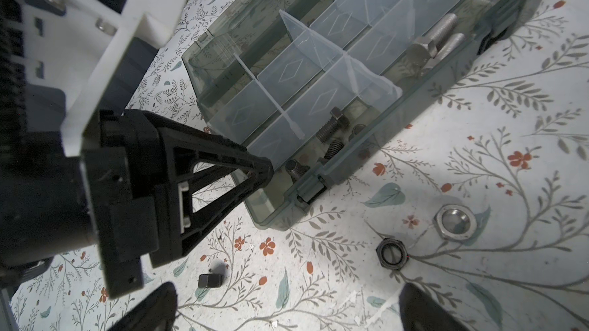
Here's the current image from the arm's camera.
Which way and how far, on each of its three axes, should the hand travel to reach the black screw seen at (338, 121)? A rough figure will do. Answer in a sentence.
The fingertips need to go 5 centimetres right, 3 centimetres up and 15 centimetres forward.
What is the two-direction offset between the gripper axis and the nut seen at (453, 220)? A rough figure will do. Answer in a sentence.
The in-plane displacement from the gripper axis to the nut seen at (453, 220) amounts to 13 centimetres right and 2 centimetres down.
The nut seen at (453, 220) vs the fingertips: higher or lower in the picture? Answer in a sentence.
The nut seen at (453, 220) is higher in the picture.
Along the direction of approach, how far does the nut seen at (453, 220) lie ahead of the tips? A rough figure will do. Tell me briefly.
Roughly 7 centimetres ahead of the tips.
